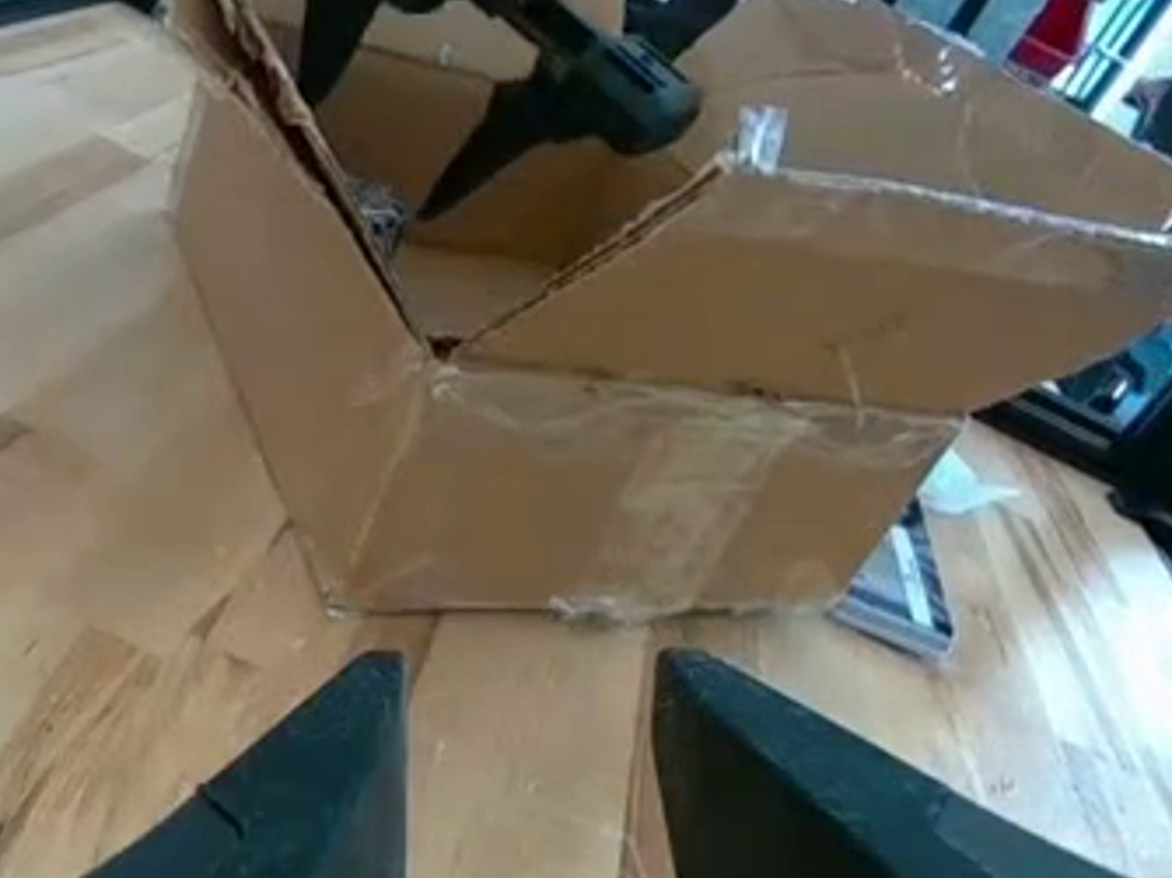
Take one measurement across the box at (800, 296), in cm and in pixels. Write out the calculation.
Real size ~ 34.4 cm
Edge pixels: (187, 261), (1161, 318)
Size in pixels = sqrt((1161 - 187)**2 + (318 - 261)**2) = 976 px
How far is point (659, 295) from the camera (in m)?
0.270
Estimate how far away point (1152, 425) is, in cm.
73.2
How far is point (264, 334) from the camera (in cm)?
39.4
